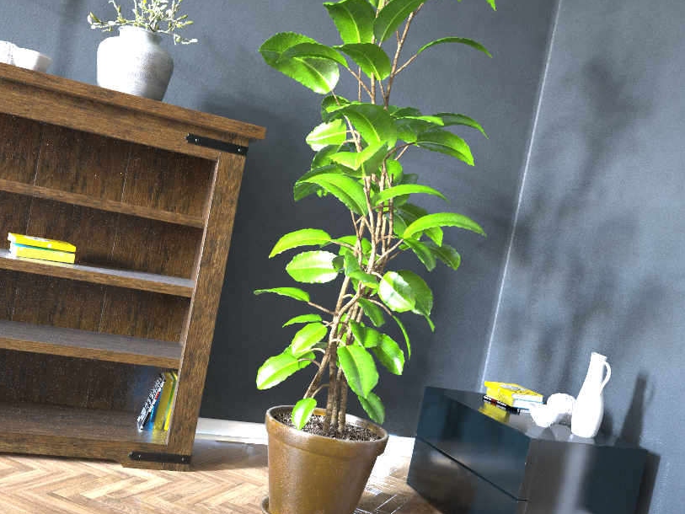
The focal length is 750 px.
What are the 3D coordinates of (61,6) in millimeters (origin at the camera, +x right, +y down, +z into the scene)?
(-976, -868, 2609)

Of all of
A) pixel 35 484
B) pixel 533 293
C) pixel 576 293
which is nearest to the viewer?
pixel 35 484

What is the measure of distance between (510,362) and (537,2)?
157 centimetres

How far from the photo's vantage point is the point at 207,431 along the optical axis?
115 inches

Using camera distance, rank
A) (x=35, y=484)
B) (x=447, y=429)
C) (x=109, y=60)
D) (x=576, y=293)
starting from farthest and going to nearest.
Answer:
(x=576, y=293)
(x=447, y=429)
(x=109, y=60)
(x=35, y=484)

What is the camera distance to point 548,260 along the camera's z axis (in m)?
3.11

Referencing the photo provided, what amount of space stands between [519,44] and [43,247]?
7.04 feet

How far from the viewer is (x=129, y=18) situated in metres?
2.70

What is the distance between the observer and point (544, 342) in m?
3.03

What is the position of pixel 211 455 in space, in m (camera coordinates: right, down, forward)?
(-0.48, 0.73, 2.70)

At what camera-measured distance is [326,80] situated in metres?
2.39

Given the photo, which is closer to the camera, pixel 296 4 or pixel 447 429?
pixel 447 429

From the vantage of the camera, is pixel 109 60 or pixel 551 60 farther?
pixel 551 60

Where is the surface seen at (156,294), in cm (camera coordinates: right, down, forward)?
(-69, 14, 276)

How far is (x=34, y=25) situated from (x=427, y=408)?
76.2 inches

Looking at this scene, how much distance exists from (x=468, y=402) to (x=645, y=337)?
0.64 meters

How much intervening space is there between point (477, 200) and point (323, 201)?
2.36 ft

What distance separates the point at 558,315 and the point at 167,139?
5.44ft

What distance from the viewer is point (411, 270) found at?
320cm

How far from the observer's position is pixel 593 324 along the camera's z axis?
2.80 m

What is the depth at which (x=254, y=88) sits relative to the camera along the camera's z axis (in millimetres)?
2887

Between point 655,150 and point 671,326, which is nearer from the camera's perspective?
point 671,326

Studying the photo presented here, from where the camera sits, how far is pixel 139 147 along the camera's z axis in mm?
2697
